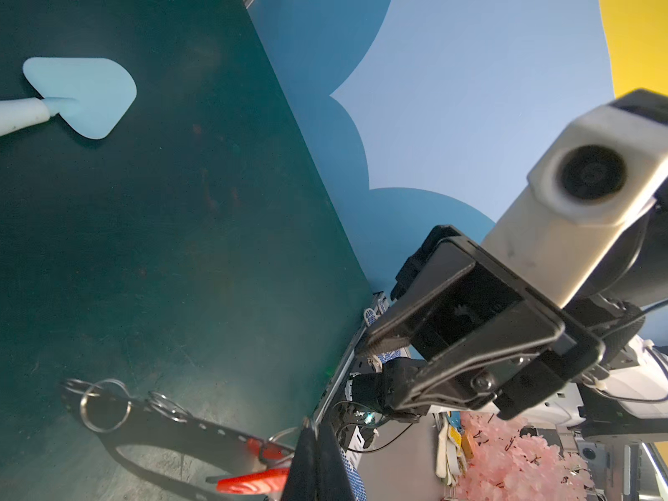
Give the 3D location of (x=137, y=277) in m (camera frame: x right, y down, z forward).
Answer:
(-0.198, 0.026, 0.269)

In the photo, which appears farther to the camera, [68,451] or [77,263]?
[77,263]

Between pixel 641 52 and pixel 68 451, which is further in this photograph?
pixel 641 52

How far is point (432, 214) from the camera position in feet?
2.114

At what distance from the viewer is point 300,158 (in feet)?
1.989

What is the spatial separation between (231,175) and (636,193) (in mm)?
417

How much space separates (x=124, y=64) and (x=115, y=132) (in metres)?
0.093

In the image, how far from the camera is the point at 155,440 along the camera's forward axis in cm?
23.2

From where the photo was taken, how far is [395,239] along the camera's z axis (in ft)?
2.231

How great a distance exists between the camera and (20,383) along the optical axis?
181mm

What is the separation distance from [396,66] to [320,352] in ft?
1.734

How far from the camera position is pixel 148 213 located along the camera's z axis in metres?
0.299

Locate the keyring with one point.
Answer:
[168, 408]

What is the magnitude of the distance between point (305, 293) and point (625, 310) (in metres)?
0.382

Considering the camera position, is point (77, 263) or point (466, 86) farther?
point (466, 86)

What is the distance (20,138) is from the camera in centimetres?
22.8

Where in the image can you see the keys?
[254,481]

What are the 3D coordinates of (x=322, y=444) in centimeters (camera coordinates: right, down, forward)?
(-0.4, 5.3, 7.8)

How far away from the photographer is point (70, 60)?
27.1 centimetres
